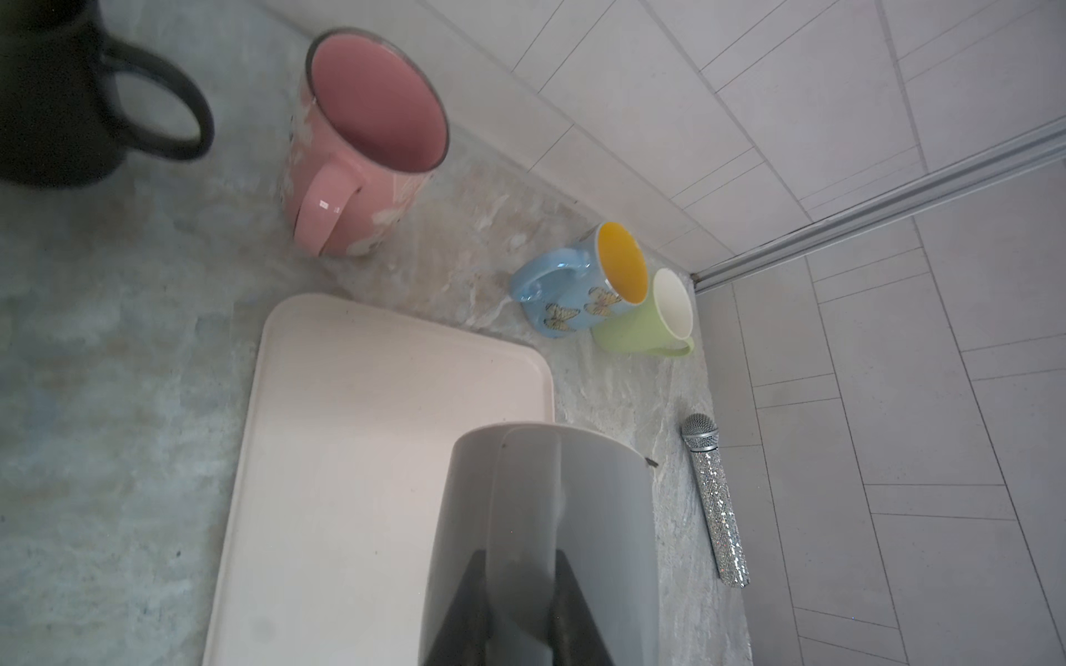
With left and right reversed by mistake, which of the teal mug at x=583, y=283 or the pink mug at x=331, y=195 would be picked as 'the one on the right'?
the pink mug
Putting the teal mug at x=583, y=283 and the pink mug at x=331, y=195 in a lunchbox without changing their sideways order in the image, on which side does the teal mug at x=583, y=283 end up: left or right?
right
